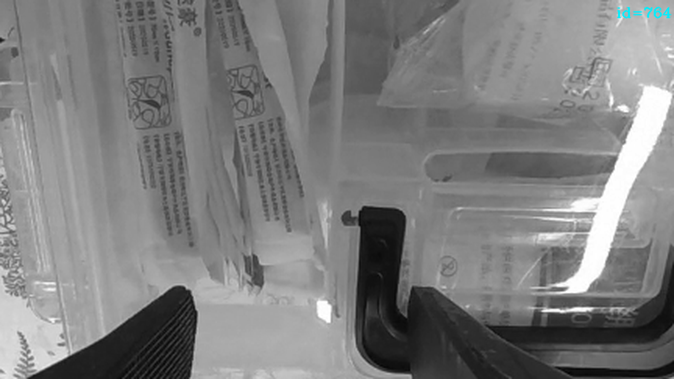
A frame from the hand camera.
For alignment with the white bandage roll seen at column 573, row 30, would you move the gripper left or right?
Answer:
Right.
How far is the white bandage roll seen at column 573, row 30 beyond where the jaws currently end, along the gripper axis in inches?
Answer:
Approximately 1.1in.
